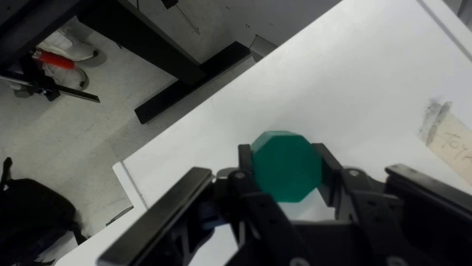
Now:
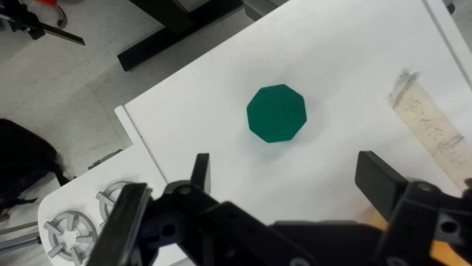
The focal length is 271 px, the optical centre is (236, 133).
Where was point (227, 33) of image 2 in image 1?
hidden
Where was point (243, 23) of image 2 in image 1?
hidden
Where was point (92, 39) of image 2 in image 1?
[111, 96]
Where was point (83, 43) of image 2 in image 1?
[98, 101]
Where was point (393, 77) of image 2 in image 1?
[420, 109]
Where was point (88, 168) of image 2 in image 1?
[106, 225]
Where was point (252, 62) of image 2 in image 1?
[256, 106]
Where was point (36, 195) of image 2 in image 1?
[54, 256]
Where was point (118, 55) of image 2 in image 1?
[135, 109]
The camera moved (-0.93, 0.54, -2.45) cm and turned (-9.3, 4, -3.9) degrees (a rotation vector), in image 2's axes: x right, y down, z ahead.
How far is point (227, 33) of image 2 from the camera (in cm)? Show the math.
Match in image 1: hidden, so can't triangulate
Depth by eye ≈ 101.5 cm
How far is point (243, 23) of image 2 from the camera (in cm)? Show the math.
Match in image 1: hidden, so can't triangulate
Depth by eye ≈ 100.5 cm
